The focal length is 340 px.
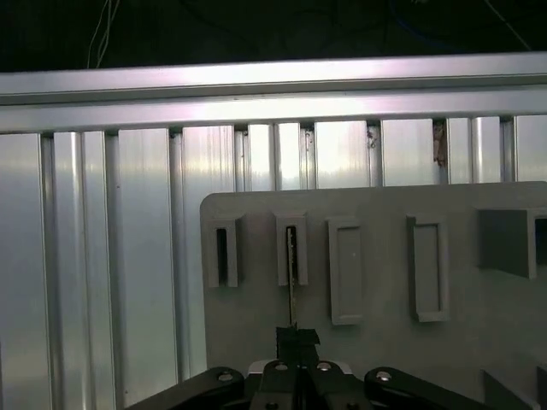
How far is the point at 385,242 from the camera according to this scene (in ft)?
0.639

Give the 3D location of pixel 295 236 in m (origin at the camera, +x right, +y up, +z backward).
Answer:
(0.012, -0.014, -0.177)

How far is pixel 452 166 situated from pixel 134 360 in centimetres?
22.7

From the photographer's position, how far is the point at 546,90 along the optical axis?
0.657ft

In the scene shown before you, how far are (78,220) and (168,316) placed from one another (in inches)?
3.20

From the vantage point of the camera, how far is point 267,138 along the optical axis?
20.4 cm

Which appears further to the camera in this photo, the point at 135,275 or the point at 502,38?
the point at 502,38

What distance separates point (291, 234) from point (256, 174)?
48 mm

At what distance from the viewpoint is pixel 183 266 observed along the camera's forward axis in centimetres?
20.7

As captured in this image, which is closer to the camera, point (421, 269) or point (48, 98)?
point (421, 269)

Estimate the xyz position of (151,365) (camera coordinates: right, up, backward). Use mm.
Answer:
(-74, -96, -207)

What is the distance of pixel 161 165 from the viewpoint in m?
0.206

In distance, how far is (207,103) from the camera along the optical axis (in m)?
0.205

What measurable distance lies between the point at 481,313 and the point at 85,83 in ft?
0.893

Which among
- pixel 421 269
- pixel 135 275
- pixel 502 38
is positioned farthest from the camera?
pixel 502 38

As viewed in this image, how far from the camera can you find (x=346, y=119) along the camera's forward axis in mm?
203

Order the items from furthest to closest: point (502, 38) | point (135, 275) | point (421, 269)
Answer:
point (502, 38)
point (135, 275)
point (421, 269)

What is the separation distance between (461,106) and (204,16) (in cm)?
102.6

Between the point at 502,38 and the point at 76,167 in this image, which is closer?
the point at 76,167

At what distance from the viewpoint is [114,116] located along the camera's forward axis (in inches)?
8.07

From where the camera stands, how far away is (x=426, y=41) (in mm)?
1013

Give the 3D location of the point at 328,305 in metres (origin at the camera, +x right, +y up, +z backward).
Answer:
(0.033, -0.055, -0.196)

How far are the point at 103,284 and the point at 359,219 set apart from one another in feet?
0.522
